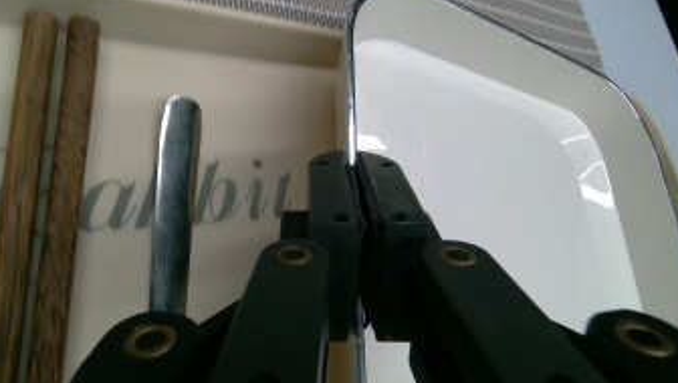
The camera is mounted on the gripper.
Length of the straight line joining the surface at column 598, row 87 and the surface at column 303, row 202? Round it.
Approximately 5 inches

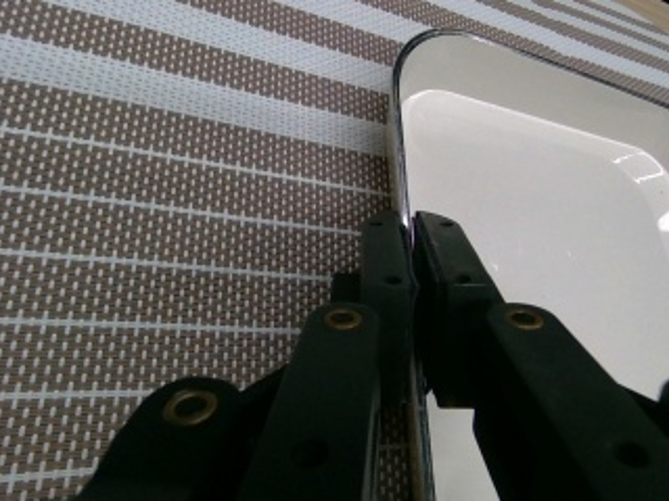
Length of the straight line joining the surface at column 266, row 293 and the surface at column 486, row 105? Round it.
Approximately 4 inches

